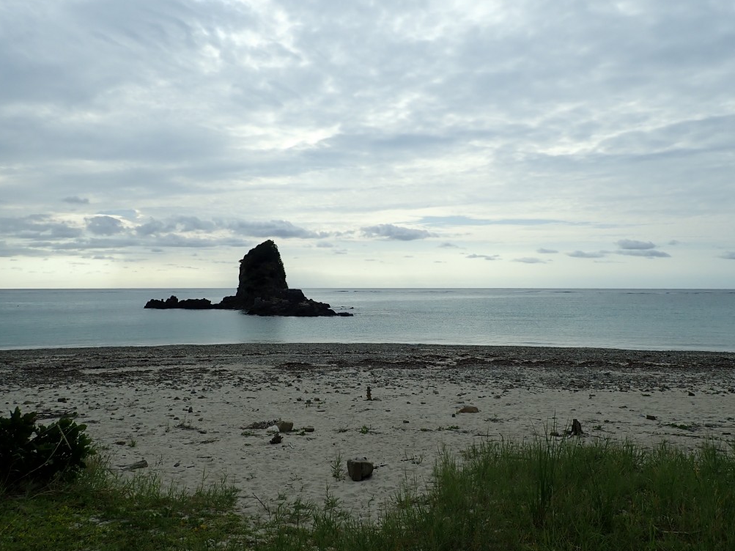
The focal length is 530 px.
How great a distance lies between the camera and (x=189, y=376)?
21.1m

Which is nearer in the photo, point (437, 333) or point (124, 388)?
point (124, 388)

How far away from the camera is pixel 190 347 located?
3763 centimetres

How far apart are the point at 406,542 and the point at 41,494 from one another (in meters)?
4.47

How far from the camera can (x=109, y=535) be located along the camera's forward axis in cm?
546

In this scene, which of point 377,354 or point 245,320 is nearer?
point 377,354

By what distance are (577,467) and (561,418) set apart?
6.45 meters

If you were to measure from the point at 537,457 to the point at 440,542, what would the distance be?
8.64 feet

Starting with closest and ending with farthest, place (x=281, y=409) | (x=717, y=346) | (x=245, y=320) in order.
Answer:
(x=281, y=409)
(x=717, y=346)
(x=245, y=320)

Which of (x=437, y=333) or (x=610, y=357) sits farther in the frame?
(x=437, y=333)

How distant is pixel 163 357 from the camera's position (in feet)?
98.5

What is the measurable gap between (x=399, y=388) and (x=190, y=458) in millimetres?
9512

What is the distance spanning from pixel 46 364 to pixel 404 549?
2759 centimetres

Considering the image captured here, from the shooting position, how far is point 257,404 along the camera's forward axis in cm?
1488

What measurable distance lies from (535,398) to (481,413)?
3.21 metres

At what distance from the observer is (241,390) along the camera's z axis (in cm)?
1723

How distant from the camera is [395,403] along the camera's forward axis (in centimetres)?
1499

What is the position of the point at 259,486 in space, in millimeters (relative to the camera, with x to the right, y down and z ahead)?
(-1581, 3102, 7733)

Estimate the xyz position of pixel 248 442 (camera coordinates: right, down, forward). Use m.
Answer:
(-2.36, 3.33, 10.49)

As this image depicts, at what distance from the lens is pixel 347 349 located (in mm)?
35765

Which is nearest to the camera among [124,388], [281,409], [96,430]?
[96,430]

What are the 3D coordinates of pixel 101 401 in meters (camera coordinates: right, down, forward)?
(-7.70, 3.68, 15.26)

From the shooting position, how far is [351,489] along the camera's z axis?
7559 millimetres
